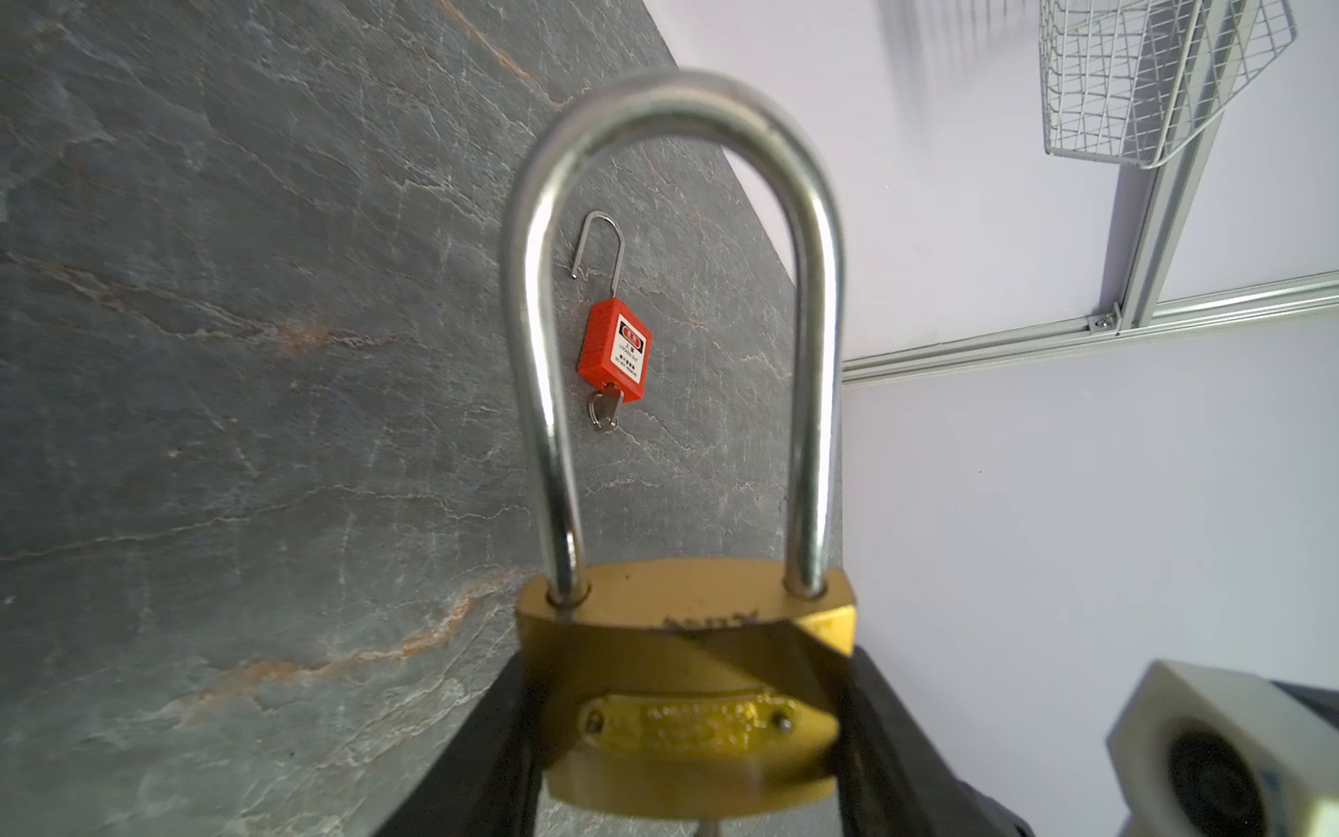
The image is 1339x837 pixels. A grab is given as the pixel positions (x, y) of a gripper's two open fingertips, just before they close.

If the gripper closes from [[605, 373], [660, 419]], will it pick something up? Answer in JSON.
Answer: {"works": false, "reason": "finger_hits_object"}

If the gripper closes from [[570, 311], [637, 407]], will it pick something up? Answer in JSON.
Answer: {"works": true}

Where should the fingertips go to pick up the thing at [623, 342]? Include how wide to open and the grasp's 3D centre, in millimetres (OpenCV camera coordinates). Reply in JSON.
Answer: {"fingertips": [[555, 321], [648, 392]], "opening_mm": 86, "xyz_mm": [-43, -29, 283]}

